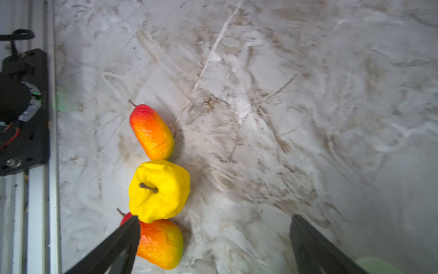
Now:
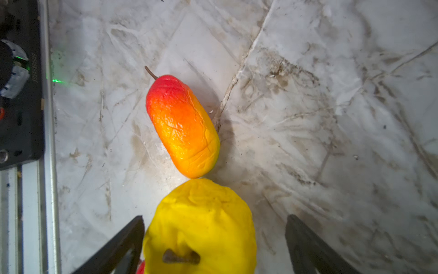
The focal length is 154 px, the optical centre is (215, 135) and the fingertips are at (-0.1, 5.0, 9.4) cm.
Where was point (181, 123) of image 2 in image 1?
[150, 129]
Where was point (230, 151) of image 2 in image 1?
[182, 147]
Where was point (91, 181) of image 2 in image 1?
[87, 175]
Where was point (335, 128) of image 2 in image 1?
[238, 130]
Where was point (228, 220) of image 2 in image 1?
[171, 169]
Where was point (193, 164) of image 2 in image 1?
[157, 152]
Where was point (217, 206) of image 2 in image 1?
[166, 164]
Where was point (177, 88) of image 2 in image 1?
[148, 111]
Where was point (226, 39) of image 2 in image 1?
[179, 83]
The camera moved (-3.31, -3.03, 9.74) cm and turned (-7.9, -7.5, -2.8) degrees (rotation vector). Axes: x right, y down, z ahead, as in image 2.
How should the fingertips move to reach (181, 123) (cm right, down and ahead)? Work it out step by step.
Same point in image 1: (150, 129)
Lens distortion: small, but non-square pixels can throw off triangulation
Depth ≈ 10.8 cm
Right of the camera = (x − centre x) × depth / focal length = (181 − 215) × 10.8 / 154 = -2.4 cm
Down from the camera = (y − centre y) × depth / focal length = (123 − 135) × 10.8 / 154 = -0.8 cm
From the fingertips = (right, down, depth) − fingertips = (-2.4, -0.8, 10.8) − (-0.1, 5.0, 9.4) = (-2.3, -5.8, 1.4) cm
Between the fingers? no
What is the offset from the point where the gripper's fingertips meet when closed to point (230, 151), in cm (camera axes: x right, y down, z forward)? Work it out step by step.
Same point in image 1: (182, 147)
Lens distortion: small
Without the rotation = (182, 147) rotated by (7.9, 7.5, 2.8) degrees = (203, 125)
Disparity in x = 203 − 230 = -27 px
Pixels from centre = 203 − 215 = -12 px
Depth = (focal length × move right − pixels from centre × move ahead) / disparity = (154 × (-3.31) − (-12) × 9.74) / (-27) = (-509.74 − (-116.88)) / (-27) = -392.86 / (-27) = 14.6 cm
Right of the camera = (x − centre x) × depth / focal length = (230 − 215) × 14.6 / 154 = 1.4 cm
Down from the camera = (y − centre y) × depth / focal length = (151 − 135) × 14.6 / 154 = 1.5 cm
From the fingertips = (right, down, depth) − fingertips = (1.4, 1.5, 14.6) − (-0.1, 5.0, 9.4) = (1.5, -3.5, 5.2) cm
Between the fingers? no
